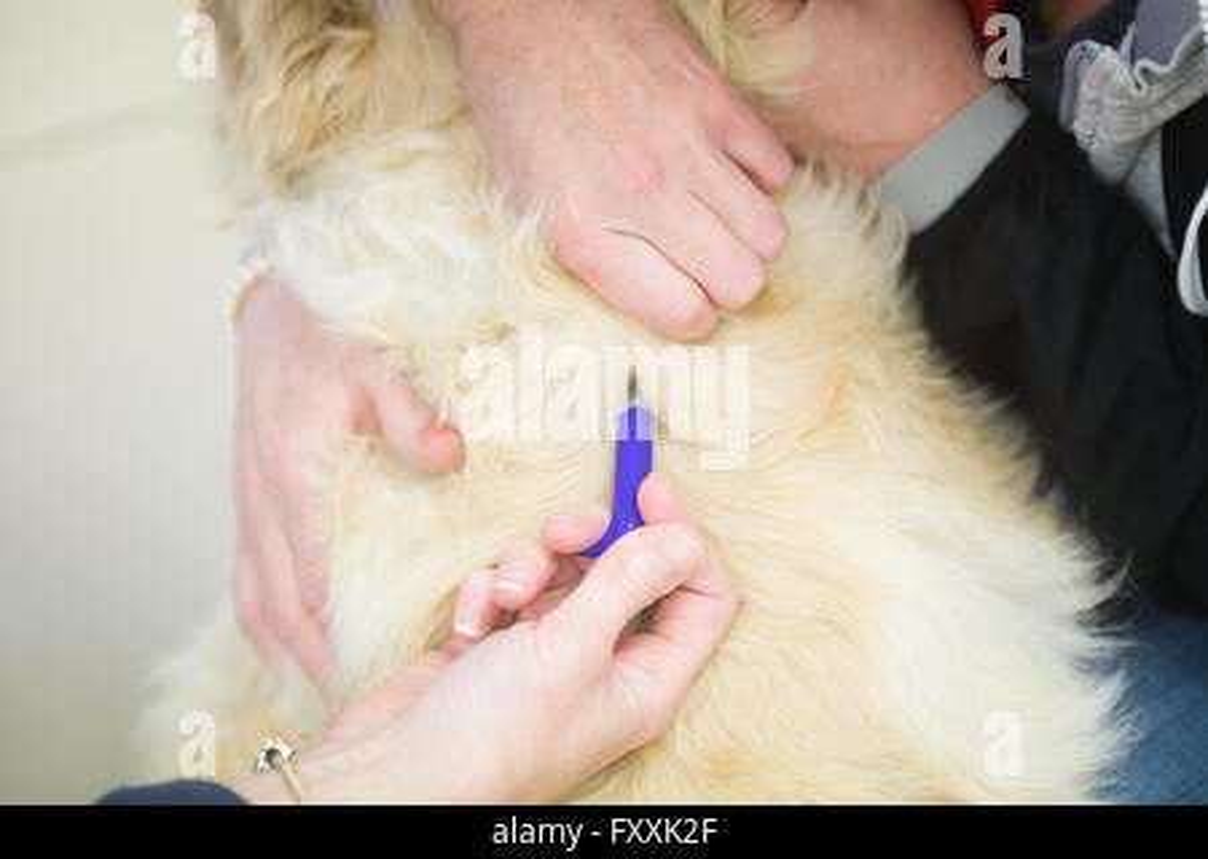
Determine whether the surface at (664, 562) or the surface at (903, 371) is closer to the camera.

surface at (664, 562)

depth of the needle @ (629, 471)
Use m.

0.463

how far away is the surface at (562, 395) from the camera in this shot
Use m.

0.474

